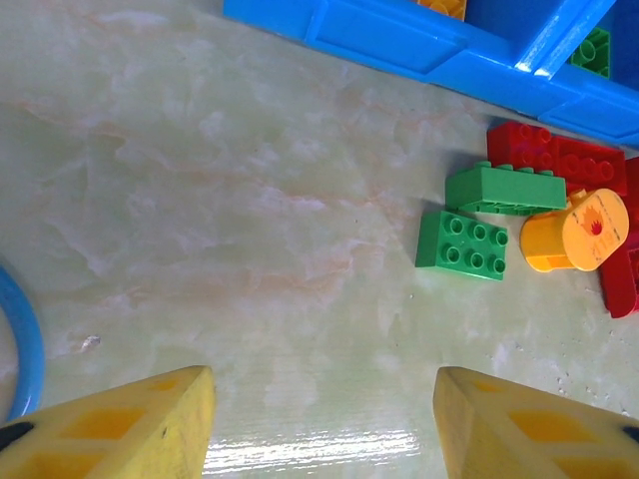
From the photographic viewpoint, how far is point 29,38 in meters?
0.173

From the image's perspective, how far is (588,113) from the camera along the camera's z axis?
0.766 ft

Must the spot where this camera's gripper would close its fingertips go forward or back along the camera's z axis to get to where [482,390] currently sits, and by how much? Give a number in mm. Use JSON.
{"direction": "back", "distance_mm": 19}

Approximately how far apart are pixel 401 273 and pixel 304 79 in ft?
0.402

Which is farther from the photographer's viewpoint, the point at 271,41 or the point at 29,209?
the point at 271,41

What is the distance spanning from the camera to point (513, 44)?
195 mm

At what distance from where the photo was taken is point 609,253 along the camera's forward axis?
0.792 feet

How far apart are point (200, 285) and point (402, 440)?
0.139 m

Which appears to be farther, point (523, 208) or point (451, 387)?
point (523, 208)

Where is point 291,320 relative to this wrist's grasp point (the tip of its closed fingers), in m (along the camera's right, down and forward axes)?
(-0.016, 0.012, 0.106)

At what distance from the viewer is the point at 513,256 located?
255mm

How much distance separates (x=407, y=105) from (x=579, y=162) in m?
0.121

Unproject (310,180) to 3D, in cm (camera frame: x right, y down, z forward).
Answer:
(-0.5, -3.2, 21.2)

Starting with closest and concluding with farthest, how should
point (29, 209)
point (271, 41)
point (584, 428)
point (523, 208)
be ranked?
point (584, 428), point (29, 209), point (271, 41), point (523, 208)

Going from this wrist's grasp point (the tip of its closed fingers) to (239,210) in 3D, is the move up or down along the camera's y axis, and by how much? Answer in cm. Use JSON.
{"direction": "up", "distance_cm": 4.4}

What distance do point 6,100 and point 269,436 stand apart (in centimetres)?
19.3

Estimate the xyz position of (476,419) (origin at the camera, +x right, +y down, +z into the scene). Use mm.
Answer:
(28, 32, 70)

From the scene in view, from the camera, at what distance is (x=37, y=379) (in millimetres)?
158

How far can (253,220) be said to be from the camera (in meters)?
0.200

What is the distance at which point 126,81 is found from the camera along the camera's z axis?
7.28 inches

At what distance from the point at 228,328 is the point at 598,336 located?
0.257 meters

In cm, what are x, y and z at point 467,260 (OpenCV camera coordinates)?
(8.2, 1.2, 21.5)

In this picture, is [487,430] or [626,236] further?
[626,236]

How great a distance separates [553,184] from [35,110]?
0.893 feet

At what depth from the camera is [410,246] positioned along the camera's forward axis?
0.230 metres

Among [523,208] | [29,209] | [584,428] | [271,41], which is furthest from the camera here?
[523,208]

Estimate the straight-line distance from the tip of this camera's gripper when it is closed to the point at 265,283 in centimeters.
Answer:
10.7
